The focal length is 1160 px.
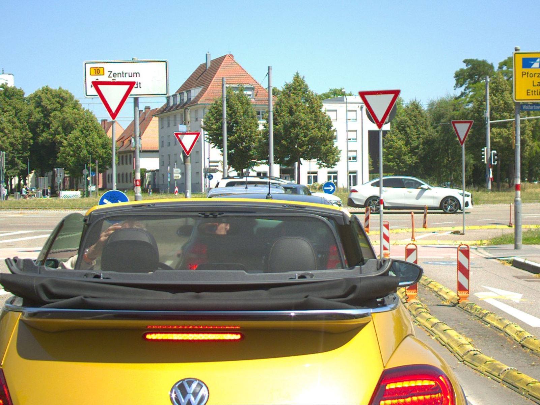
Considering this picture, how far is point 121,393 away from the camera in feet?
11.0

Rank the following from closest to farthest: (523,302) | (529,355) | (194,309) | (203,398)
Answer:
1. (203,398)
2. (194,309)
3. (529,355)
4. (523,302)

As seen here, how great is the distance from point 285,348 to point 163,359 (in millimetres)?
368

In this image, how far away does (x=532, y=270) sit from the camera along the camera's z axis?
20.6 m

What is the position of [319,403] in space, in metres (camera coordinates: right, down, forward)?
(0.14, 0.58, 3.35)

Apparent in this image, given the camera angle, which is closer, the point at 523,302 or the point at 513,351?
the point at 513,351

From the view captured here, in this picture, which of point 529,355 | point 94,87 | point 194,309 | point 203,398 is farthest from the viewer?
point 94,87

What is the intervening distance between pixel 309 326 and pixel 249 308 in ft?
0.67

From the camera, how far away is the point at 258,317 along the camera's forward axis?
366cm

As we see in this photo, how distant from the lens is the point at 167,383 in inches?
133

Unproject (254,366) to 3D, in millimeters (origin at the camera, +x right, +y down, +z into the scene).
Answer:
(-45, 481, 3423)

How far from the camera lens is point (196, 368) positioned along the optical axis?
3407 mm

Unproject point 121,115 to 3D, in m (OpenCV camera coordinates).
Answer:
(-2.74, -1.60, 21.30)

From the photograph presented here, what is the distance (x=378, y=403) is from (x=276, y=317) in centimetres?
44

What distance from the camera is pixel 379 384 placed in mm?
3471

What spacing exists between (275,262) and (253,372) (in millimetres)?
1226

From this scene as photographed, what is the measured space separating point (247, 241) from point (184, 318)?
1.06m

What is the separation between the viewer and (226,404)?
10.9 ft

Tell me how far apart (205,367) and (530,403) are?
5.16 m

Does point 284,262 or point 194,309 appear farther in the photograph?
point 284,262

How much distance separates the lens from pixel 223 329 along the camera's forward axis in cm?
356

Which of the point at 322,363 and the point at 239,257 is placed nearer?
the point at 322,363

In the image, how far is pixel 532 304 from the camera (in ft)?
49.1
